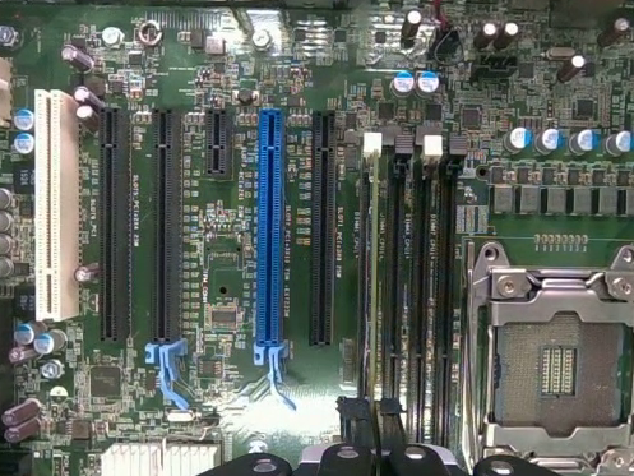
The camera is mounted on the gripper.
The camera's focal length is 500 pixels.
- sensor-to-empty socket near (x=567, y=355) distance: 8 inches
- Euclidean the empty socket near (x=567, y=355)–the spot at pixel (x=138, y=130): 8 inches
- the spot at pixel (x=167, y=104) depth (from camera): 8 inches
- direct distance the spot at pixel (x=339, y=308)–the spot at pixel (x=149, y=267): 3 inches
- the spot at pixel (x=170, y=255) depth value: 8 inches
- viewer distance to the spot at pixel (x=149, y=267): 8 inches
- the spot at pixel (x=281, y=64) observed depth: 8 inches
